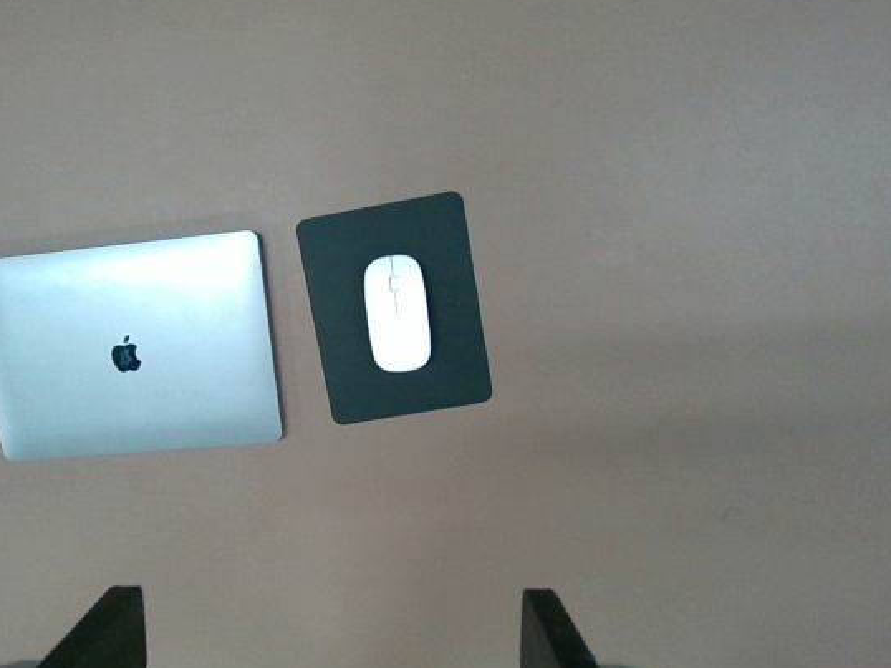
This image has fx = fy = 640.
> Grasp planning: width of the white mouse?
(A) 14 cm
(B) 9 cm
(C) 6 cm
(C) 6 cm
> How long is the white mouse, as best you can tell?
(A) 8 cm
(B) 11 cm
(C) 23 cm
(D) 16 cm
(B) 11 cm
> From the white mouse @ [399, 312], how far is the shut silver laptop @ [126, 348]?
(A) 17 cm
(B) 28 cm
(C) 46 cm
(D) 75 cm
(B) 28 cm
